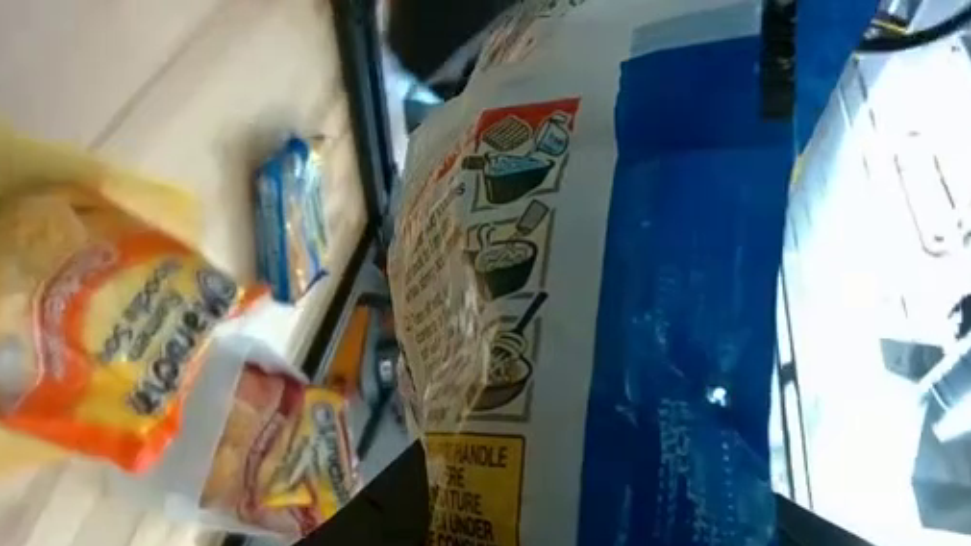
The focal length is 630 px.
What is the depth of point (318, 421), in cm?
48.4
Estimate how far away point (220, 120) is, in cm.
44.8
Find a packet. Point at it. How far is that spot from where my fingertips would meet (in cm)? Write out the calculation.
Where the fingertips would meet: pixel (561, 450), depth ≈ 10.9 cm
Packet: pixel (54, 333), depth ≈ 25.4 cm
Ahead = object depth - fingertip depth = 25.4 - 10.9 = 14.5 cm
Right of the fingertips ≈ -19.4 cm
Down from the fingertips ≈ -2.3 cm
Distance = √(ahead² + right² + down²) = √(14.5² + (-19.4)² + (-2.3)²) = 24.3 cm
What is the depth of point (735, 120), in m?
0.070
